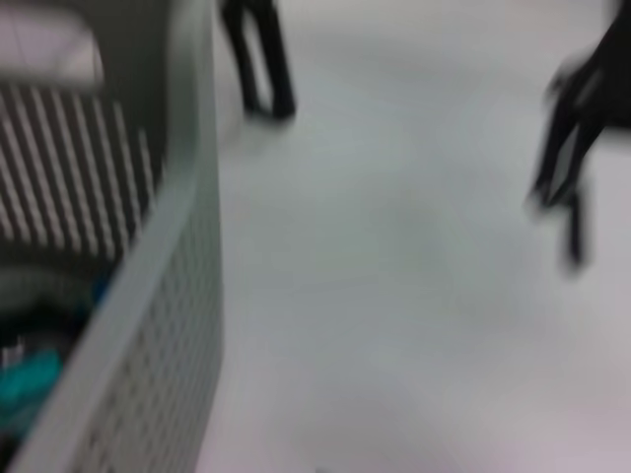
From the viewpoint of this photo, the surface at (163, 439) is eight inches away.
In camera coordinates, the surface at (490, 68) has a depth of twenty-three inches.
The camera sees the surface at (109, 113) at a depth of eleven inches.
